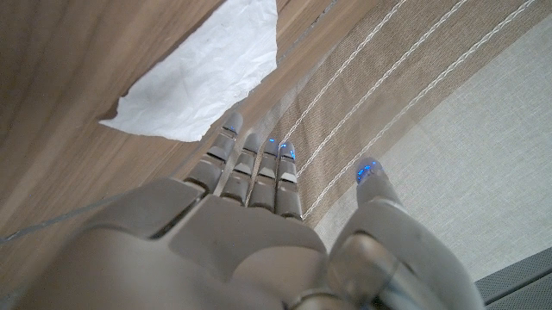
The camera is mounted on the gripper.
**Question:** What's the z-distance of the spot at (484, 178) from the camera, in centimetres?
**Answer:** 56.4 centimetres

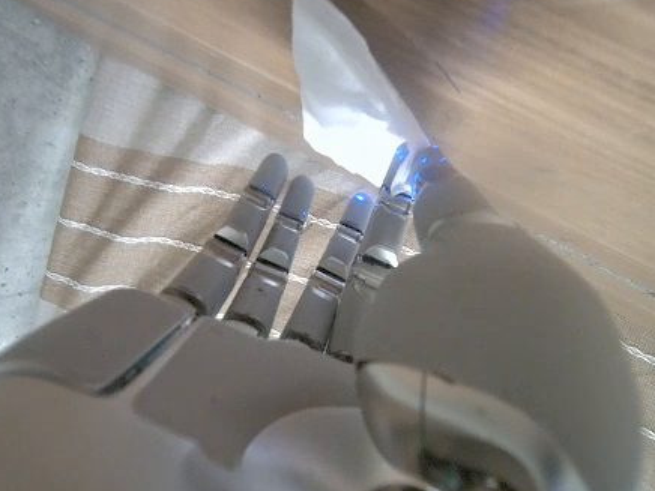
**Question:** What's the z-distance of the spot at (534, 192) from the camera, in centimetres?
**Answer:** 23.7 centimetres

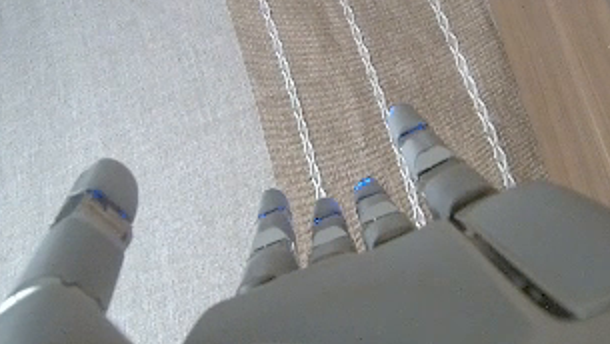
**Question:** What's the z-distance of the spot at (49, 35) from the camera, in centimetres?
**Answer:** 74.8 centimetres

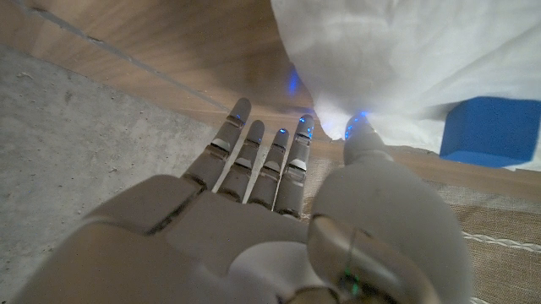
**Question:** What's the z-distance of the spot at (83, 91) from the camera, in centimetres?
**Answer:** 31.1 centimetres

